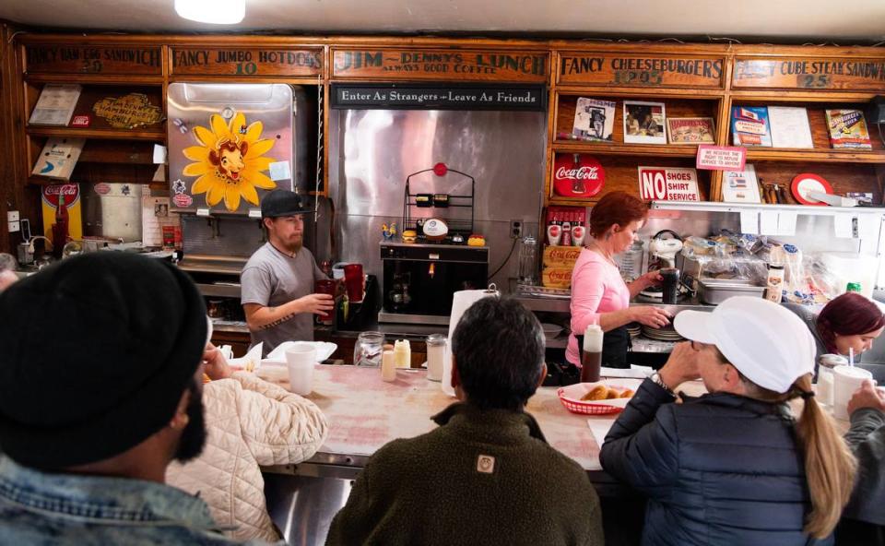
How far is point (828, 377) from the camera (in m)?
2.365
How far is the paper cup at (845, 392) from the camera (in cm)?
218.8
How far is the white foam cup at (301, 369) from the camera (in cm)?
228.3
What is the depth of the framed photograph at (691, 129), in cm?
477.7
